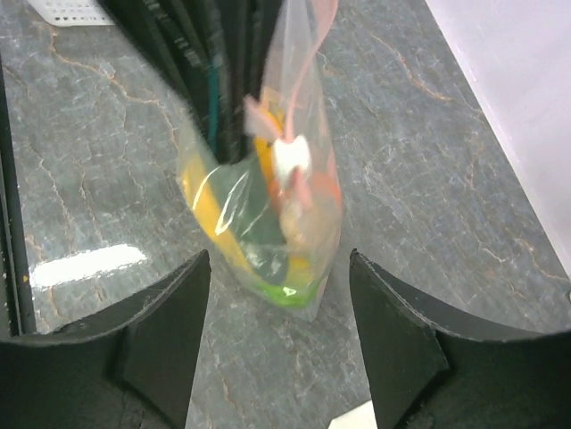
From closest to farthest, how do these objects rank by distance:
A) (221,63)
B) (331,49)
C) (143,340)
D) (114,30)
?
(143,340), (221,63), (114,30), (331,49)

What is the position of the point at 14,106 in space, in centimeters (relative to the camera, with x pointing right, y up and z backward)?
(-32.7, 13.2, -41.9)

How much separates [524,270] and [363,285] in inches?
20.27

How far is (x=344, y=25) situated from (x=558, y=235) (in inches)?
19.21

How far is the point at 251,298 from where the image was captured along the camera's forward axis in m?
0.411

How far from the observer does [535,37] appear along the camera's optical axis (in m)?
0.518

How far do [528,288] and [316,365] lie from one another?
0.346 metres

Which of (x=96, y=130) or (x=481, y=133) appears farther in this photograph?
(x=481, y=133)

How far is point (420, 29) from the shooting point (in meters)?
0.636

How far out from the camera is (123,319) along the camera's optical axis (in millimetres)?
81

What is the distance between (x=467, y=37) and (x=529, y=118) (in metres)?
0.188

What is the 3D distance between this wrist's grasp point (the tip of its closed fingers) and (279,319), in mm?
281

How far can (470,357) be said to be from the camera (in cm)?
5.5

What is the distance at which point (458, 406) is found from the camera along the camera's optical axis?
0.062 meters

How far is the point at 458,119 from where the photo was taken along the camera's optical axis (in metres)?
0.584

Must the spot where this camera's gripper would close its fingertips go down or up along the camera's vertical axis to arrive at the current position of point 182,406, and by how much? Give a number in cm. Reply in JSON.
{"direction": "down", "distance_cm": 4.0}

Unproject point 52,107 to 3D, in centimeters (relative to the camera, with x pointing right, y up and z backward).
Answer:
(-28.8, 13.4, -42.9)

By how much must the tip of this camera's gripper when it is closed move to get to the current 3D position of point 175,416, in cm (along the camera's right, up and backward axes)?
(-3.0, -3.9, 4.7)

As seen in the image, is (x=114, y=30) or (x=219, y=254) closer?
(x=219, y=254)

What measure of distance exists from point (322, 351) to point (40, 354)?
39.9cm

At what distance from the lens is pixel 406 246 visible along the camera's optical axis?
0.483m

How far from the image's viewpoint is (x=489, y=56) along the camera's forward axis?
590 millimetres

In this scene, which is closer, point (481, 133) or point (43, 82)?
point (43, 82)

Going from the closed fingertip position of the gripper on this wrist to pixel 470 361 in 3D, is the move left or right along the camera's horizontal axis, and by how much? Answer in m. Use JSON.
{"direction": "right", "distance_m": 0.032}

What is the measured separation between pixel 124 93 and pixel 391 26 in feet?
1.538

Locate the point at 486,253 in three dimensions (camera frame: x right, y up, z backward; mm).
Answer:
(299, -56, -511)

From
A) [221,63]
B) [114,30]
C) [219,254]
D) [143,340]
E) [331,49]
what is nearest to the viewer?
[143,340]
